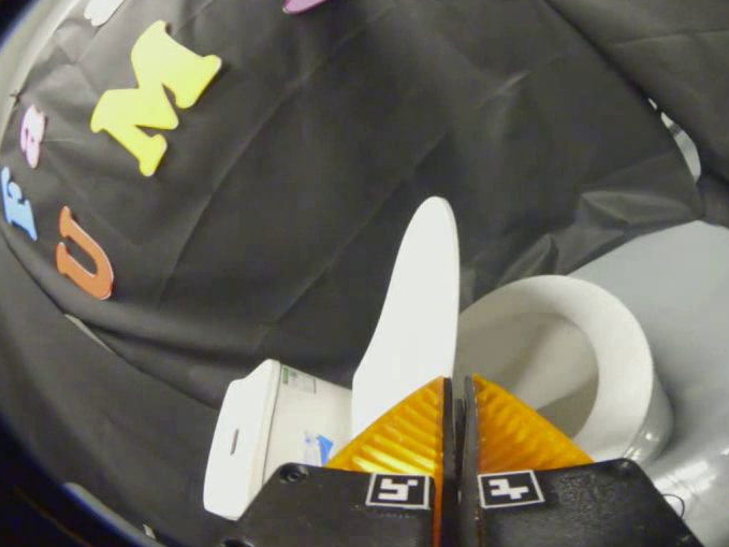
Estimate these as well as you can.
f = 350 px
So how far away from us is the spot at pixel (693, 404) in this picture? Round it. 35 cm or so.
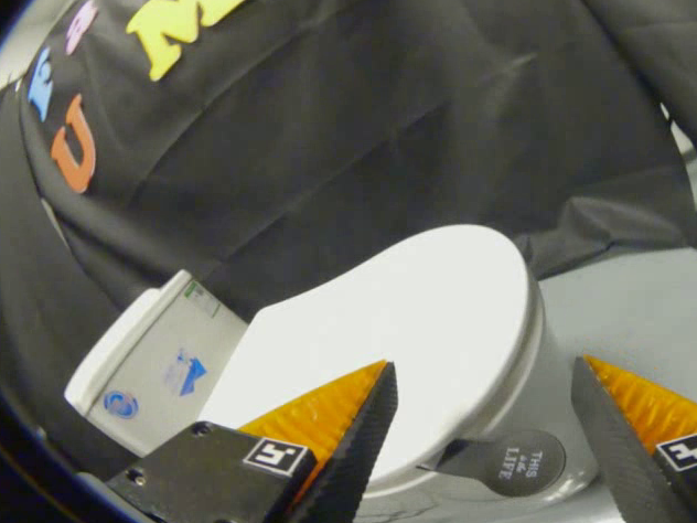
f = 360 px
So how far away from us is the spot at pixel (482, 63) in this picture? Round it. 64 cm or so.
